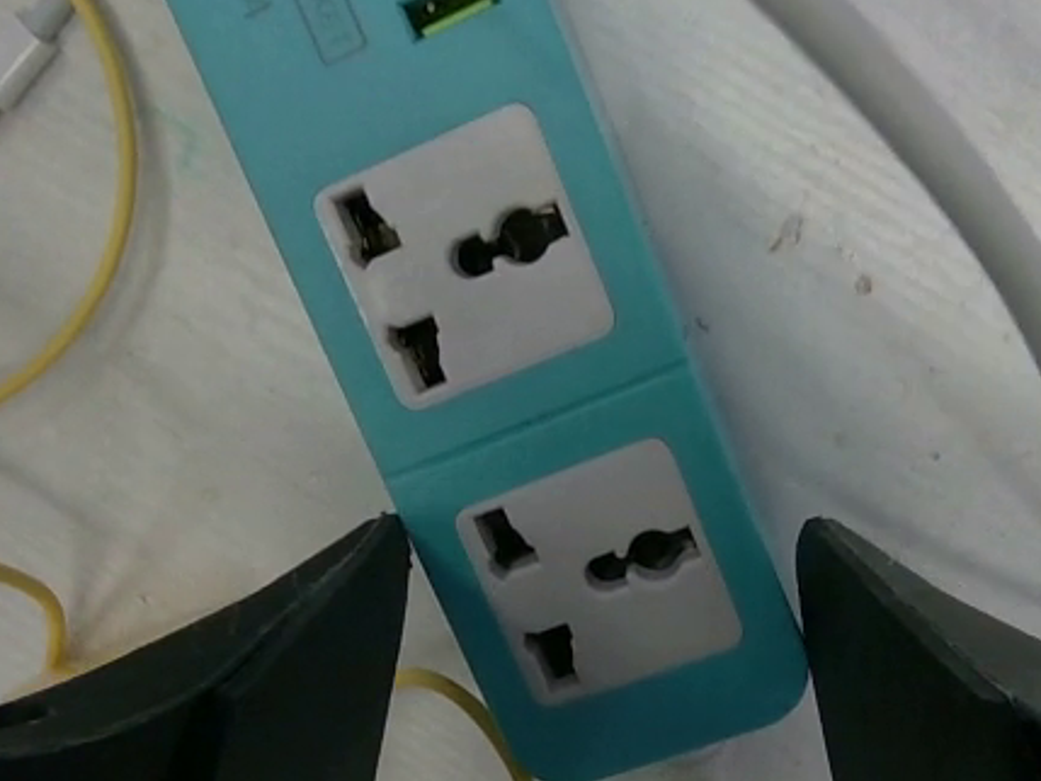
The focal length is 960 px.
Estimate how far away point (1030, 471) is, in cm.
16.0
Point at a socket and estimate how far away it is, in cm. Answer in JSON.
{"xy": [457, 236], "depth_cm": 13.1}
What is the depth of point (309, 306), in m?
0.135
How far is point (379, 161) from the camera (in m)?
0.130
